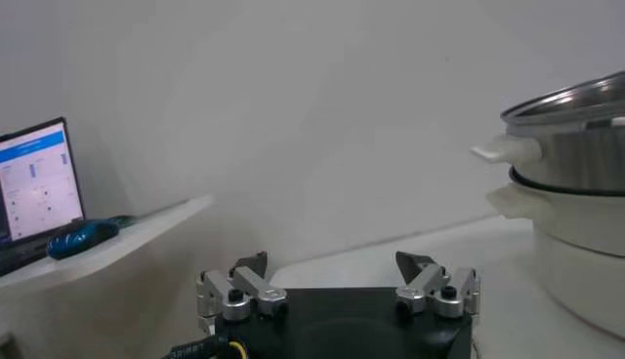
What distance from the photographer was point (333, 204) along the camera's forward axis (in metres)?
0.695

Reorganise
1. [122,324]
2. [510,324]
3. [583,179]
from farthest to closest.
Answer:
[122,324] → [510,324] → [583,179]

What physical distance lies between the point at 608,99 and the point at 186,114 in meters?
0.731

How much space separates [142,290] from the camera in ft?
2.664

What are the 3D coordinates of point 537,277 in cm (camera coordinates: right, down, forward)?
(28.8, 12.3, 41.2)

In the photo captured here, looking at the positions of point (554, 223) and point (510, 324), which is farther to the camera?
point (510, 324)

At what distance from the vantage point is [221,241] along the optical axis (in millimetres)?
752

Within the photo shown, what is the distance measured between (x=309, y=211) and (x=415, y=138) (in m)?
0.271

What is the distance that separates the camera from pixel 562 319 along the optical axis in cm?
33.5

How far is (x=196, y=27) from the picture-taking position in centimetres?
67.4

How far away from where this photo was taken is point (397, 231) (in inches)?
26.89

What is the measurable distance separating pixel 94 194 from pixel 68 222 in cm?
10.4

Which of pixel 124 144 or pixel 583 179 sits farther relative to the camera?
pixel 124 144

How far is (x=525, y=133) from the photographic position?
30.6cm

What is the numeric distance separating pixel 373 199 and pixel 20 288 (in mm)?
561

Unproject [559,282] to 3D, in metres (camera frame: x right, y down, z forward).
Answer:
(0.254, 0.104, 0.330)

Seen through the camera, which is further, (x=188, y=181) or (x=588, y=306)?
(x=188, y=181)

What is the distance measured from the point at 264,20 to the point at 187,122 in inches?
10.79

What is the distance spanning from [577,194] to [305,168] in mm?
489

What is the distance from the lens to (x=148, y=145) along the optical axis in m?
0.737

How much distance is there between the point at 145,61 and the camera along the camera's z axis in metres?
0.704

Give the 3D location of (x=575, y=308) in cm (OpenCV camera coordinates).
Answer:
(26.1, 12.6, 31.8)

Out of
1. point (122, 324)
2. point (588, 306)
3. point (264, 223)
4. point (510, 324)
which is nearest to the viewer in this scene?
point (588, 306)
